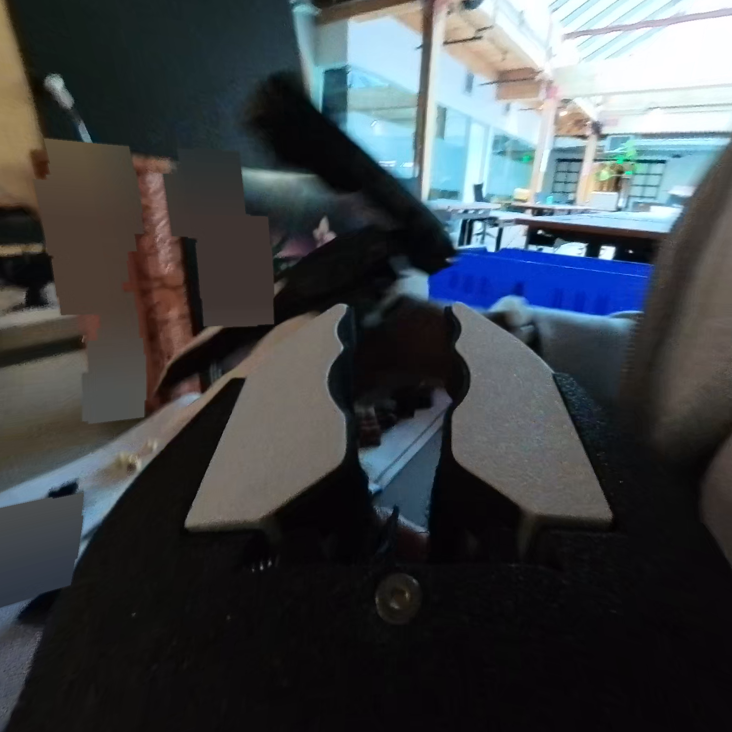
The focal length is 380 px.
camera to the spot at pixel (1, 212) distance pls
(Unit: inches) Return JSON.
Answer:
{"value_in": 54.6}
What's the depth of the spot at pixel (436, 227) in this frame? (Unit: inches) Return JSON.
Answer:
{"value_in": 7.7}
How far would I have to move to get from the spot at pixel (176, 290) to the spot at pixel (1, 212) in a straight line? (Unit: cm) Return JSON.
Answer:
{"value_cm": 161.2}
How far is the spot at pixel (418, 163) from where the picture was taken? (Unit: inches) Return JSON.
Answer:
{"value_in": 178.6}
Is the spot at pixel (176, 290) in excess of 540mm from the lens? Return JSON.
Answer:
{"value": false}
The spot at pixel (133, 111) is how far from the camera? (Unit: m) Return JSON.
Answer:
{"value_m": 0.348}
